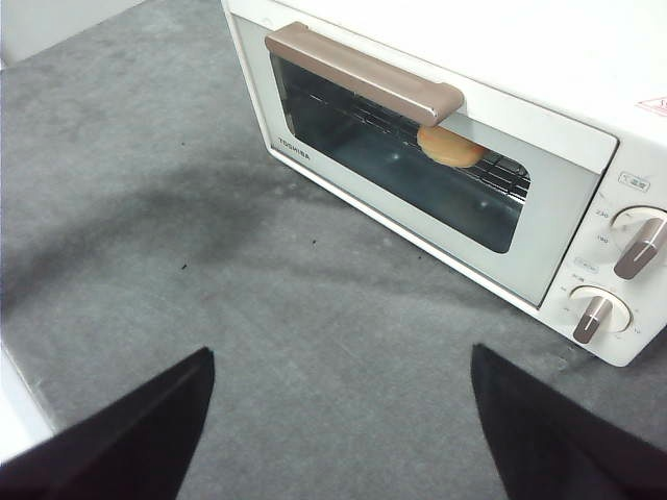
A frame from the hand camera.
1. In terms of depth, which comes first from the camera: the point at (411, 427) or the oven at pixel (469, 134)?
That would be the oven at pixel (469, 134).
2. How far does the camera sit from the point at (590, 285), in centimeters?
It's about 28.7cm away.
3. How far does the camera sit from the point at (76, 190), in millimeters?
Its depth is about 514mm.
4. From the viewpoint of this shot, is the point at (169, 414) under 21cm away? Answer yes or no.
yes
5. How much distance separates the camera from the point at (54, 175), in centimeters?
About 53.1cm from the camera.
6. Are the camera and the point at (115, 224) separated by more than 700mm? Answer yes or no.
no
